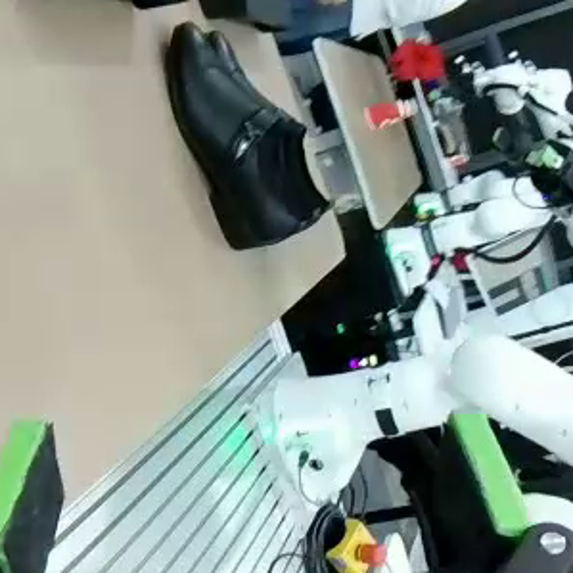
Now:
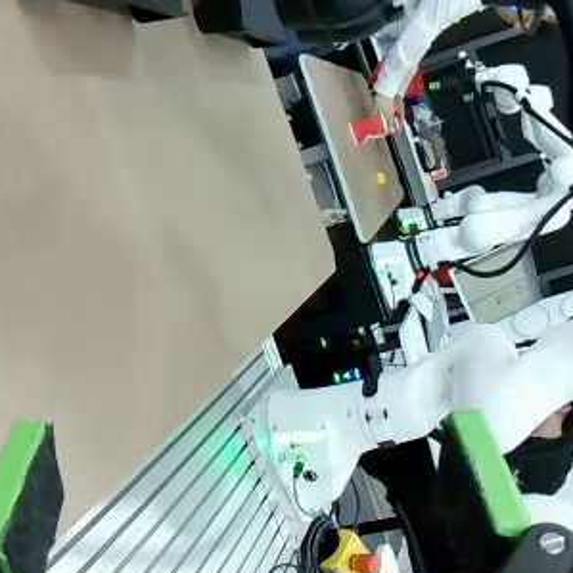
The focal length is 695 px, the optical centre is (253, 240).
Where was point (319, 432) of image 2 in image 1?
[325, 420]
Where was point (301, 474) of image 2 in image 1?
[307, 463]
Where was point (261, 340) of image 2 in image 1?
[267, 327]
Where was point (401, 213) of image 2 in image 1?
[418, 198]
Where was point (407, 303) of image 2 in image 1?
[422, 290]
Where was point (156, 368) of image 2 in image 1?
[150, 358]
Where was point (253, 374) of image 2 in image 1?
[260, 362]
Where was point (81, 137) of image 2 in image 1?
[76, 126]
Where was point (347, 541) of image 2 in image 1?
[353, 531]
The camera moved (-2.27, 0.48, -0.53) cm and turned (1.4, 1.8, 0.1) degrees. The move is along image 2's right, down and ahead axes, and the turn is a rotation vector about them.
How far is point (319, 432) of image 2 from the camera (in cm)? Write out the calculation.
Match in image 1: (325, 420)
Lens distortion: small
With the camera's turn undone = (325, 420) rotated by (-1.4, -1.8, -0.1) degrees = (304, 438)
Parallax in x = 304 - 319 = -15 px
Pixels from centre = 304 - 253 = 51 px
Depth = (focal length · move right - pixels from centre · move ahead) / parallax = (695 · (-2.27) - 51 · (-0.53)) / (-15) = (-1577.65 - (-27.03)) / (-15) = -1550.62 / (-15) = 103.4 cm
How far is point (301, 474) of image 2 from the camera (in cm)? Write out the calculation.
Match in image 1: (307, 463)
Lens distortion: too large to triangulate
Estimated depth ≈ 102.6 cm
